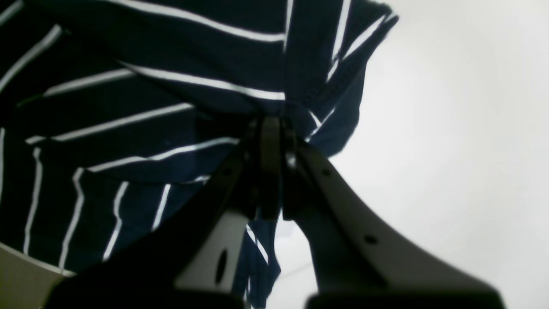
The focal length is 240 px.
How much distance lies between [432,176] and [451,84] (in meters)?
0.075

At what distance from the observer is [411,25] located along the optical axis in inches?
6.23

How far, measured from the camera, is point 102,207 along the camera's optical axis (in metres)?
0.150

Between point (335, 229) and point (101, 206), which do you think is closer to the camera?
point (335, 229)

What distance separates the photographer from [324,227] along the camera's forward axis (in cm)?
7.1

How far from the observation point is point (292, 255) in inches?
7.85

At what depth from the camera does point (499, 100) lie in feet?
0.606

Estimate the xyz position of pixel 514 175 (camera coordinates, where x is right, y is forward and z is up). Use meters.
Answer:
(0.218, 0.211, -0.019)

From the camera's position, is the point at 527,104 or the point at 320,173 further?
the point at 527,104

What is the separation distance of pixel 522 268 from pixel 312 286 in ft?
0.794

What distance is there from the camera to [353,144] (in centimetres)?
17.9

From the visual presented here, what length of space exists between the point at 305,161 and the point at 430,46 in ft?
0.487

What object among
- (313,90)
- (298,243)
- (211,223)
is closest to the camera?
(211,223)

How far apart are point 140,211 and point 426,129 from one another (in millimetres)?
216

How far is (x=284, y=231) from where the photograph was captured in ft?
0.620

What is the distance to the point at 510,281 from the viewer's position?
0.258 m

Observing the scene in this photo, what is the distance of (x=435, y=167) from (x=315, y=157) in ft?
0.531

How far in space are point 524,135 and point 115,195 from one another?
0.323m

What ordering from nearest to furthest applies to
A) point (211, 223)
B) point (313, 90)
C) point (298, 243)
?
point (211, 223), point (313, 90), point (298, 243)

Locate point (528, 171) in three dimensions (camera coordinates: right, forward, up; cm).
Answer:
(23.2, 21.2, -1.6)

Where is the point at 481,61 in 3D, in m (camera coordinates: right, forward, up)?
(0.153, 0.172, 0.069)

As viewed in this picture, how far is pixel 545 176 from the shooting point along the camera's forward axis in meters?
0.217
